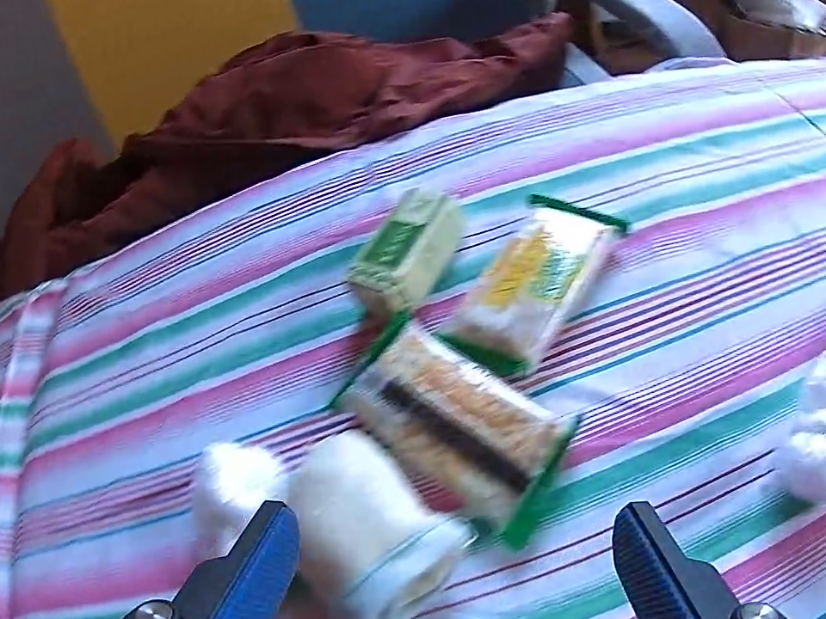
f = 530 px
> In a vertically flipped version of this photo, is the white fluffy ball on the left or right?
left
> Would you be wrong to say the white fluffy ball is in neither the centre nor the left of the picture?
yes
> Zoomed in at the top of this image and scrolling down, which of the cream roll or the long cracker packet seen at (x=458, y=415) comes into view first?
the long cracker packet
